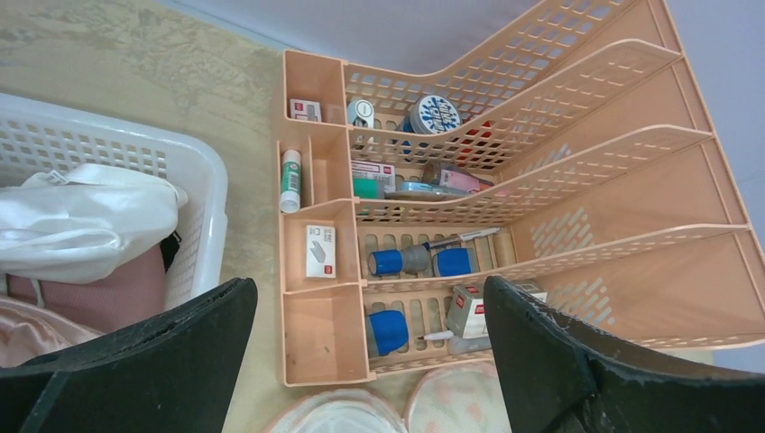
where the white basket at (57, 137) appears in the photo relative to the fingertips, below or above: above
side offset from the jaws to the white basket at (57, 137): left: 9.6 in
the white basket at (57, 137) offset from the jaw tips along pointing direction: 6.3 in
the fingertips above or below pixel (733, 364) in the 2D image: above
